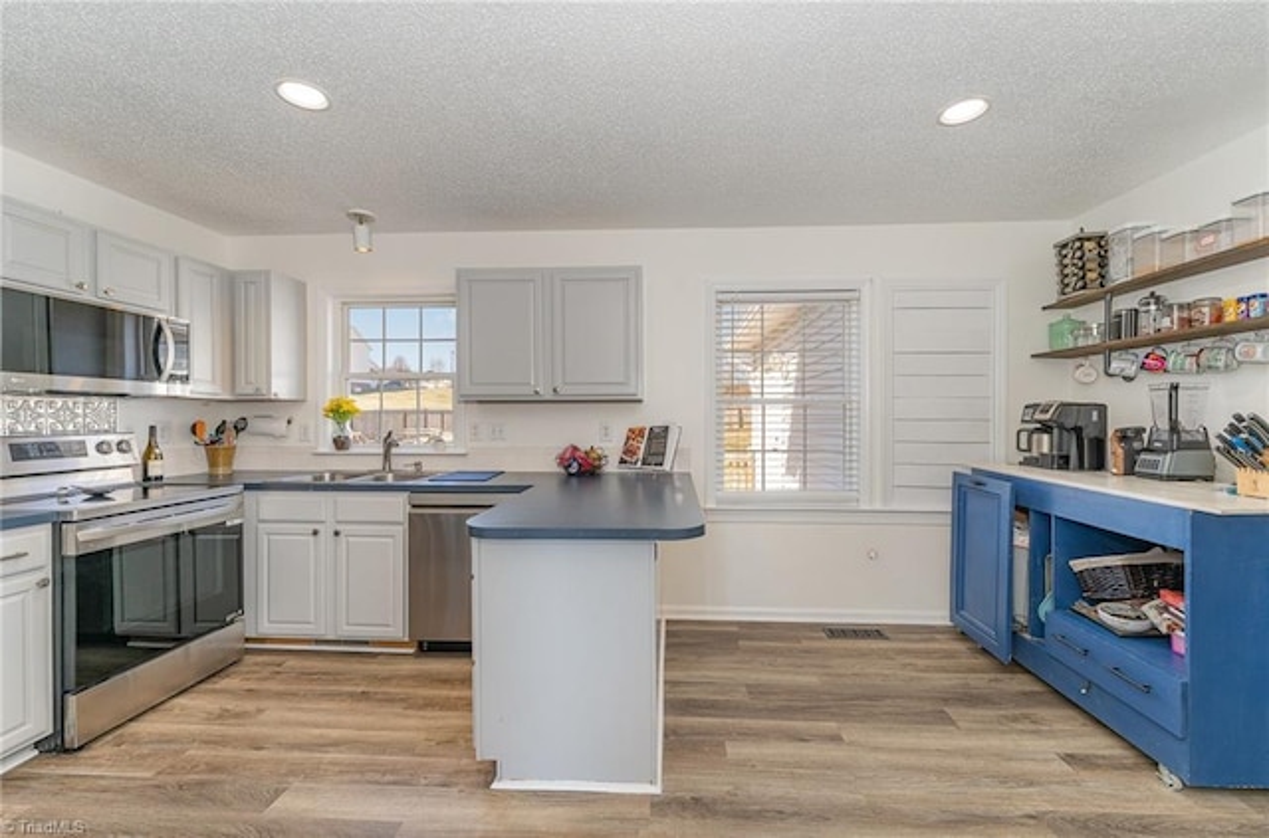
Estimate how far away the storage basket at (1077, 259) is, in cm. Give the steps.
Opposite edges: (1081, 230), (1080, 293)
Real size: about 31.9 cm
Size in the image = sqrt((1081 - 1080)^2 + (293 - 230)^2) = 63 px
Focal length: about 580 px
Depth = focal length * real size / size in the image = 580 * 31.9 / 63 = 293.7 cm
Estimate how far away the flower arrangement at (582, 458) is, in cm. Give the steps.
Opposite edges: (556, 458), (606, 463)
Real size: about 28.8 cm
Size in the image = sqrt((606 - 556)^2 + (463 - 458)^2) = 50 px
Depth = focal length * real size / size in the image = 580 * 28.8 / 50 = 334.1 cm
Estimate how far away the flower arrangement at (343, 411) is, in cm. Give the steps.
Opposite edges: (322, 410), (360, 410)
Real size: about 22.5 cm
Size in the image = 360 - 322 = 38 px
Depth = focal length * real size / size in the image = 580 * 22.5 / 38 = 343.4 cm
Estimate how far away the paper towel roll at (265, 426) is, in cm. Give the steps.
Opposite edges: (246, 426), (291, 428)
Real size: about 28.2 cm
Size in the image = sqrt((291 - 246)^2 + (428 - 426)^2) = 45 px
Depth = focal length * real size / size in the image = 580 * 28.2 / 45 = 363.5 cm
